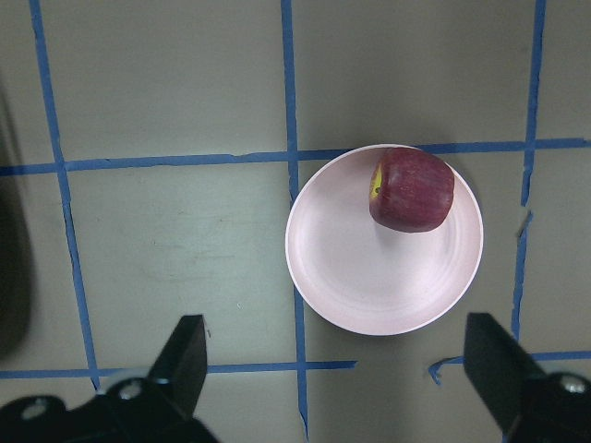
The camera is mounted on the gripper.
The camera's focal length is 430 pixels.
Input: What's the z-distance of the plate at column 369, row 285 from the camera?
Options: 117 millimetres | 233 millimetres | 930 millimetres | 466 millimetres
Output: 466 millimetres
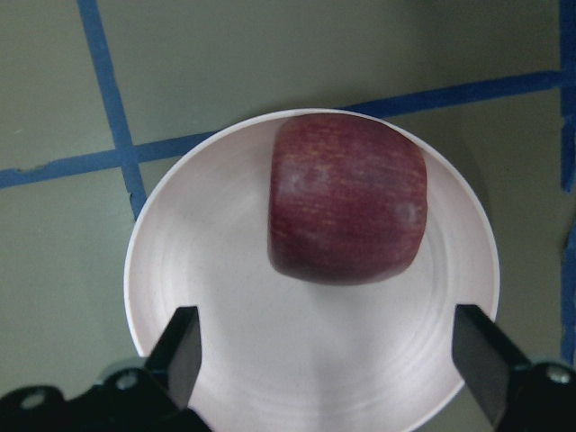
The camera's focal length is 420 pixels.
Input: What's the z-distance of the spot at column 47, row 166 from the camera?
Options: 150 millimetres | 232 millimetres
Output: 232 millimetres
